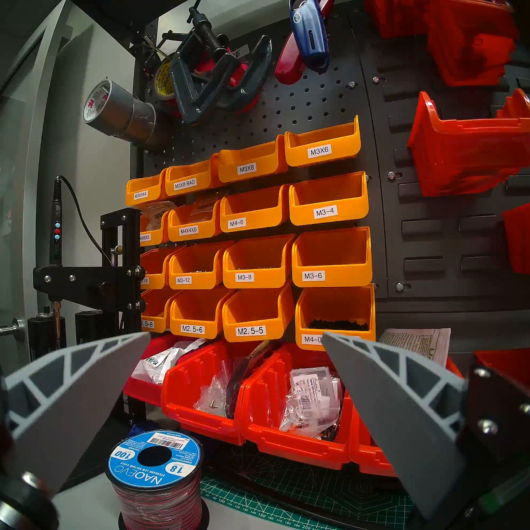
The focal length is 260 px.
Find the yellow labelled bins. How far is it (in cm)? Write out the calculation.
Position in the image: (255, 259)
Edges: (222, 261), (290, 261)
Apparent size = 290 − 222 = 68 px
Physical size ≈ 9.7 cm
Distance = focal length × physical size / apparent size = 260 × 9.7 / 68 = 37.1 cm
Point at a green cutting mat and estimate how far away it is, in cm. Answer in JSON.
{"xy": [255, 503], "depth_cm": 25.5}
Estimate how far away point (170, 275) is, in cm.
41.3
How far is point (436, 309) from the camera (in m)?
0.31
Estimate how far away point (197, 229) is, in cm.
38.9
